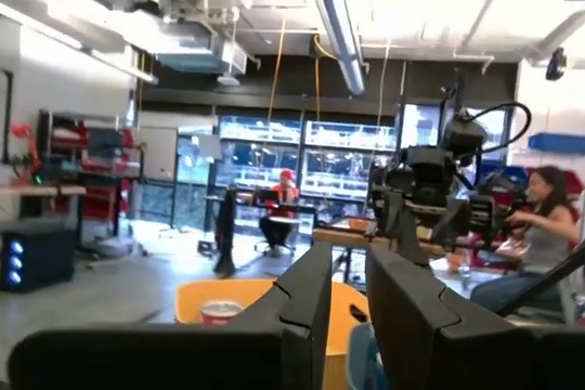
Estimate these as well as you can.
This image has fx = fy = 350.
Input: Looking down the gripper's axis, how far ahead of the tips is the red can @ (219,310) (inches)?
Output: The red can @ (219,310): 10.1 in.
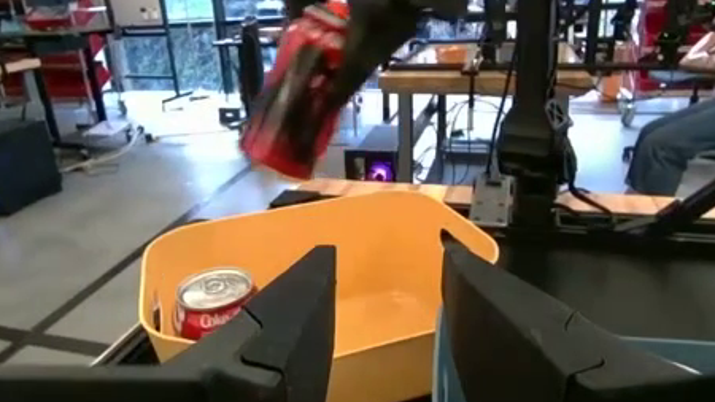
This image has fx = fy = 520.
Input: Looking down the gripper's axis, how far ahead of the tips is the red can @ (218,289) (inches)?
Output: The red can @ (218,289): 8.7 in.
